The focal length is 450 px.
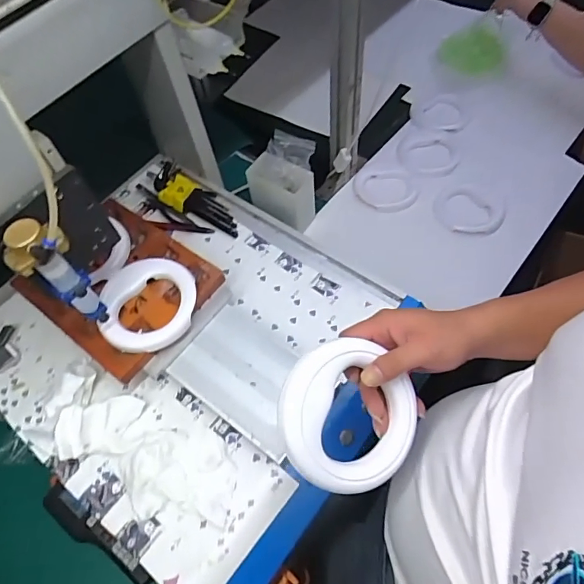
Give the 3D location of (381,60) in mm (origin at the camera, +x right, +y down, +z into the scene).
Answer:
(239, -618, 1215)

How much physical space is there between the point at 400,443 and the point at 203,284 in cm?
33.6

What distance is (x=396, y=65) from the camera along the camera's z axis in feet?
3.97

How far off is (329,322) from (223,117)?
66.9 centimetres

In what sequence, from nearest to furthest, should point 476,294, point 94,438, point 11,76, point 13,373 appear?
point 11,76, point 94,438, point 13,373, point 476,294

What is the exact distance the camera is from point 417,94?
107.6 cm

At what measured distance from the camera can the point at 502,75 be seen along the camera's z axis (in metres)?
1.08

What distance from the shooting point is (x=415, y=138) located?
3.316ft

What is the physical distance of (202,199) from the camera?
0.74 metres

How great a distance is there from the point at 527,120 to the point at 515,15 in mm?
222

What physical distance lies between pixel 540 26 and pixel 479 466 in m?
0.94

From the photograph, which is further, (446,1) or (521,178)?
(446,1)

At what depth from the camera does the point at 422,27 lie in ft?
3.98

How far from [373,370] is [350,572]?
426mm

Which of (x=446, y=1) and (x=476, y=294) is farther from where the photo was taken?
(x=446, y=1)

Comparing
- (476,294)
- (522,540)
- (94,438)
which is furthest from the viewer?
(476,294)

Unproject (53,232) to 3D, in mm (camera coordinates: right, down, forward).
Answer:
(-235, -58, 448)

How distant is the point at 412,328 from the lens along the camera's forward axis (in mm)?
418

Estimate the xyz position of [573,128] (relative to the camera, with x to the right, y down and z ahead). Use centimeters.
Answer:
(61.4, -35.6, 99.0)

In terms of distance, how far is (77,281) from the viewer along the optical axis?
495 millimetres

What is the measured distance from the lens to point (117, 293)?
0.62 metres

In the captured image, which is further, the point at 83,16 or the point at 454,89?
the point at 454,89

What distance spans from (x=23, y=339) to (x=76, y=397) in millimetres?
170
